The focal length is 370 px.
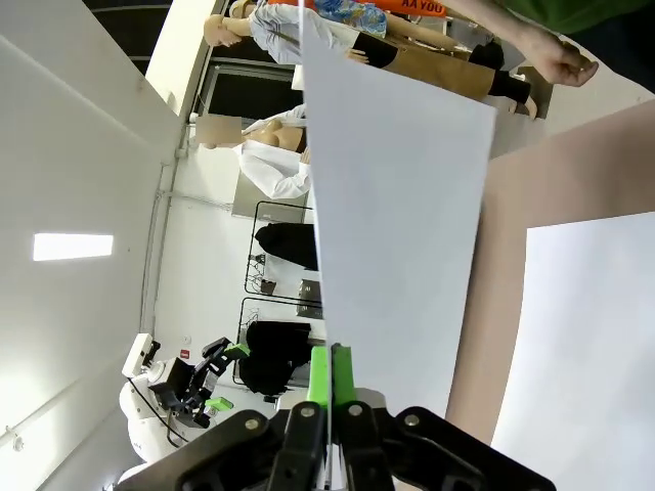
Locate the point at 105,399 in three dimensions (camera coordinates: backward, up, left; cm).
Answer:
(-321.6, -151.4, 238.2)

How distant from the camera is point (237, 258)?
4.477m

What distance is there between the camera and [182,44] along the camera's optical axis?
396.9 cm

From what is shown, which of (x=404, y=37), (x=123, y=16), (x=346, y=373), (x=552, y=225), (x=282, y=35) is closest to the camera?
(x=346, y=373)

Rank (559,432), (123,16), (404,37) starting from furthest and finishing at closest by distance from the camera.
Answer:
(123,16) → (404,37) → (559,432)

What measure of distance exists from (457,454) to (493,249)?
0.360 meters

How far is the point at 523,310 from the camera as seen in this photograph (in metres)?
0.326

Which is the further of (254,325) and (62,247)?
(254,325)

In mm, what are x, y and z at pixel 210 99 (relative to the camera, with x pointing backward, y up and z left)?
(-4605, 2202, 1646)

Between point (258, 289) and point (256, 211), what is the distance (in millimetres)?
984

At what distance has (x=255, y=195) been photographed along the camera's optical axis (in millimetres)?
4481

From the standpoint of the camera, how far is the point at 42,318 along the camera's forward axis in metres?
2.083

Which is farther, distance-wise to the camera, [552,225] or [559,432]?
[552,225]

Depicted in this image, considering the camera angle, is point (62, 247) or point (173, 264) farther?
point (173, 264)

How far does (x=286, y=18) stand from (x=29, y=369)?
276.3cm

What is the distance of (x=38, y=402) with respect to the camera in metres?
2.001

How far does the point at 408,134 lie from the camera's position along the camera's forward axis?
158 mm

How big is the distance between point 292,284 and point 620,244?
175.35 inches

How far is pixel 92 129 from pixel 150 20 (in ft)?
9.610

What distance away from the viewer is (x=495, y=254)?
0.395 m

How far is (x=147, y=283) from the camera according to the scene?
4.063 metres

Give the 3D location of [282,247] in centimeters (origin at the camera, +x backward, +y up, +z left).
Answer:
(-411.8, 12.3, 51.5)

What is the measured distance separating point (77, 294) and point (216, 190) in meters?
2.288
